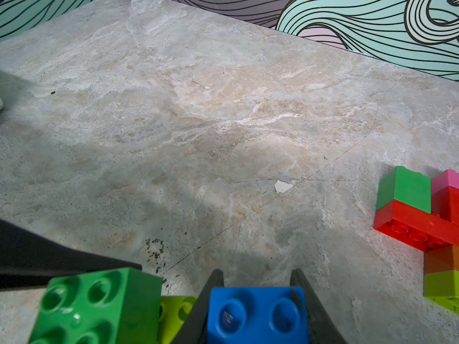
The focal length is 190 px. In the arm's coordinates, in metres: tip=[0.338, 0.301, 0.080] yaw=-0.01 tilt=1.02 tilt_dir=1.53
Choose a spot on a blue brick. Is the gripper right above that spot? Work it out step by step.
Blue brick: at (257, 315)
Where the gripper would land: (254, 280)
Error right in the picture ≈ -0.001 m
Error up in the picture ≈ -0.011 m
Picture right, in the arm's axes = (cos(yaw), sin(yaw)) = (cos(-0.01), sin(-0.01)) = (1.000, -0.010)
Picture up, in the arm's axes = (-sin(yaw), cos(yaw)) = (0.010, 1.000)
Move = error right · picture right + error up · picture up = -0.001 · (1.000, -0.010) + (-0.011) · (0.010, 1.000) = (-0.001, -0.011) m
New position = tip + move = (0.338, 0.301) + (-0.001, -0.011) = (0.337, 0.290) m
Length of the move = √((-0.001)² + (-0.011)²) = 0.011 m
Lined up (within 0.02 m)? 0.011 < 0.02, so yes
